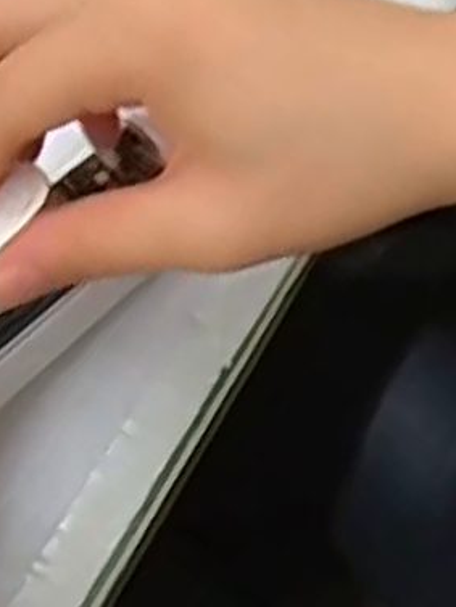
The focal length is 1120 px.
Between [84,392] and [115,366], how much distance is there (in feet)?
0.04

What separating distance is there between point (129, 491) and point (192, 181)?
104mm

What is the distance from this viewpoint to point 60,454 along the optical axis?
0.955ft

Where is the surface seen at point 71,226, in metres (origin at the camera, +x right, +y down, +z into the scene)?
(-0.033, -0.017, 0.240)

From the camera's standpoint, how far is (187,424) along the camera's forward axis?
1.001ft

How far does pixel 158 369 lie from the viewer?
0.989 ft

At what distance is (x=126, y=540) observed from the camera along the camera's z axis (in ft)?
0.96

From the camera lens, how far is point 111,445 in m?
0.29

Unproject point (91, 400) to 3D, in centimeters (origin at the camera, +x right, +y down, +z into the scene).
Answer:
(-3.6, 2.5, 29.4)

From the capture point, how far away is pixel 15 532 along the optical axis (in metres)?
0.29

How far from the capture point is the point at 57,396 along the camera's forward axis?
29.3 cm

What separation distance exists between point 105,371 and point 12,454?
0.03 m

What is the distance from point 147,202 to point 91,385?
7.9 cm

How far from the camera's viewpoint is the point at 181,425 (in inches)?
11.96

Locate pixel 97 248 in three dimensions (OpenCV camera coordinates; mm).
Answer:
(-28, -12, 240)

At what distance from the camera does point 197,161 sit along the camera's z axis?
0.22m
